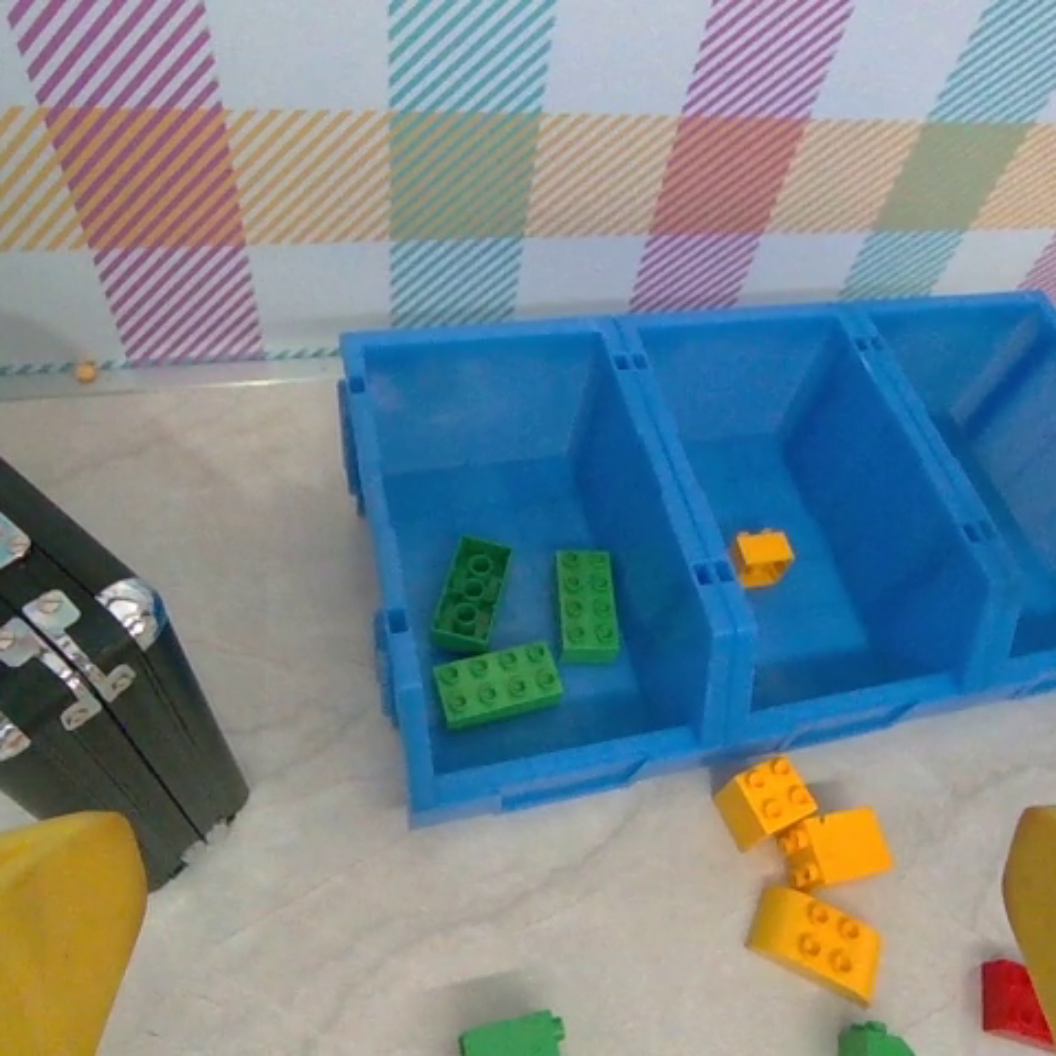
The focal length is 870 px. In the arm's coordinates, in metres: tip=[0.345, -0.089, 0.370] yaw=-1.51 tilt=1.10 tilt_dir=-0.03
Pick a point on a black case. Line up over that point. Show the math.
Black case: pixel (27, 639)
Where the gripper would land: below the image
Offset right in the image ≈ -0.126 m
Offset up in the image ≈ 0.088 m
Image right, in the arm's axes = (cos(yaw), sin(yaw)) = (cos(-1.51), sin(-1.51)) = (0.061, -0.998)
Image up, in the arm's axes = (-sin(yaw), cos(yaw)) = (0.998, 0.061)
Move = offset right × image right + offset up × image up = -0.126 × (0.061, -0.998) + 0.088 × (0.998, 0.061) = (0.080, 0.131) m
New position = tip + move = (0.345, -0.089) + (0.080, 0.131) = (0.425, 0.042) m
Length of the move = √(0.080² + 0.131²) = 0.153 m
Lined up before moving (within 0.02 m)? 0.153 ≥ 0.02, so no
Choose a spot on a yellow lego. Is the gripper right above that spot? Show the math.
Yellow lego: pixel (764, 557)
Where the gripper would land: below the image
Offset right in the image ≈ 0.171 m
Offset up in the image ≈ 0.265 m
Image right, in the arm's axes = (cos(yaw), sin(yaw)) = (cos(-1.51), sin(-1.51)) = (0.061, -0.998)
Image up, in the arm's axes = (-sin(yaw), cos(yaw)) = (0.998, 0.061)
Move = offset right × image right + offset up × image up = 0.171 × (0.061, -0.998) + 0.265 × (0.998, 0.061) = (0.275, -0.154) m
New position = tip + move = (0.345, -0.089) + (0.275, -0.154) = (0.620, -0.243) m
Length of the move = √(0.275² + (-0.154)²) = 0.315 m
Lined up (within 0.02 m)? 0.315 ≥ 0.02, so no
